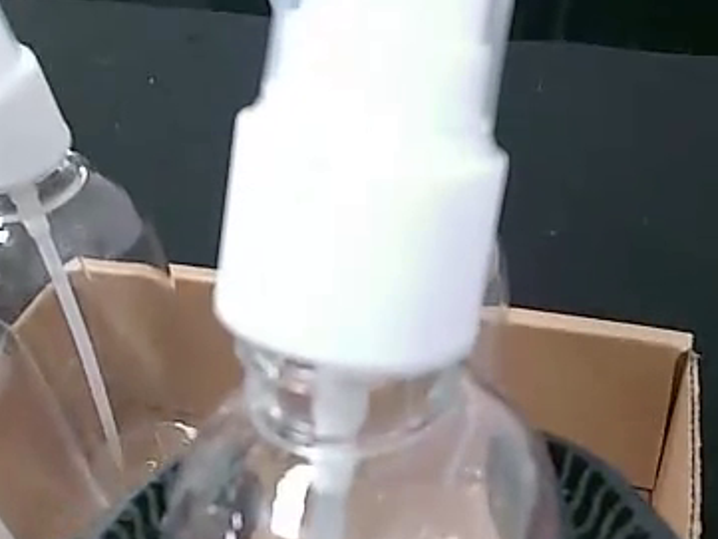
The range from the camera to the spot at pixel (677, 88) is 35.9 cm.
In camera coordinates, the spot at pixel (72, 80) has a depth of 43.4 cm.
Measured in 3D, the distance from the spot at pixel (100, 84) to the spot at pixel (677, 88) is 25.5 cm.
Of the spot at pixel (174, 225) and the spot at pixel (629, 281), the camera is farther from the spot at pixel (174, 225).
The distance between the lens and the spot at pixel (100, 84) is 42.6 cm.
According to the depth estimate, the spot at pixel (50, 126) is 18.1 cm from the camera.
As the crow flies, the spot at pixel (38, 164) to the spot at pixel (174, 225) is 16.1 cm.
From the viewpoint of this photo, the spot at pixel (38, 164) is 18.0 cm away.
